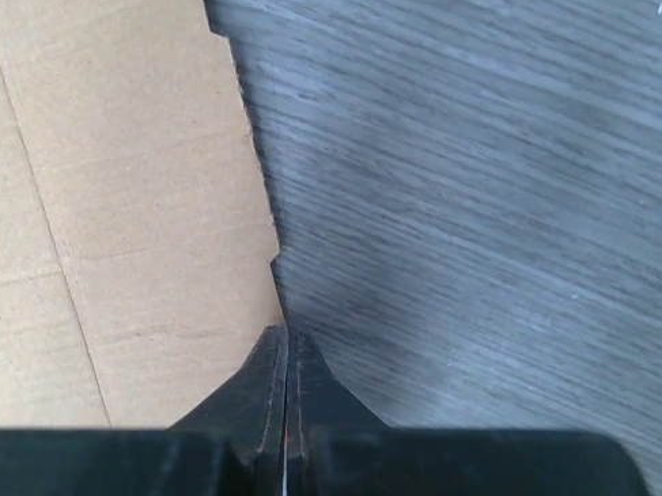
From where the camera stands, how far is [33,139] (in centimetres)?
14.5

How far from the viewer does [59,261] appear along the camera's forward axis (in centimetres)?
15.1

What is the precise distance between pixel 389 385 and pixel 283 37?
97mm

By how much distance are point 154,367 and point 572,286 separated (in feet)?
0.391

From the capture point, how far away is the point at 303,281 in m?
0.147

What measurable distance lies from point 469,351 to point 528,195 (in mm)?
44

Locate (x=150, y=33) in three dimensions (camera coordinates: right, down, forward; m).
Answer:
(-0.047, -0.055, 0.137)

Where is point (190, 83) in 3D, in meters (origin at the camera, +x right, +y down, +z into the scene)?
(-0.037, -0.043, 0.139)

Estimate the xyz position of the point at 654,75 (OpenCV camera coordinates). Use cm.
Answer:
(7.6, -4.0, 13.2)

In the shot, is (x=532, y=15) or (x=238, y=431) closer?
(x=238, y=431)

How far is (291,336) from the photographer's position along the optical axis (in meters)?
0.138

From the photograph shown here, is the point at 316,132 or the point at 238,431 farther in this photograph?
the point at 316,132

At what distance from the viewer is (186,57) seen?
138 millimetres

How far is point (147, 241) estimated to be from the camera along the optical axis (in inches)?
5.82

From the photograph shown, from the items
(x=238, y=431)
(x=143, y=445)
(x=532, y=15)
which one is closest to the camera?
(x=143, y=445)

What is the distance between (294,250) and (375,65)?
0.051 meters

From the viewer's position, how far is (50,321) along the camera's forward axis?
154 mm

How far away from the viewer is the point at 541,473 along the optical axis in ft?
0.109

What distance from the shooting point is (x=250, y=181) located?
0.468 ft

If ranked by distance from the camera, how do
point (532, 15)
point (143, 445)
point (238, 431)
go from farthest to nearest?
point (532, 15), point (238, 431), point (143, 445)

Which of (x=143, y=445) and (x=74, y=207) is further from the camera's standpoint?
(x=74, y=207)

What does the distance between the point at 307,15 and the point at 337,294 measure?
0.072 metres
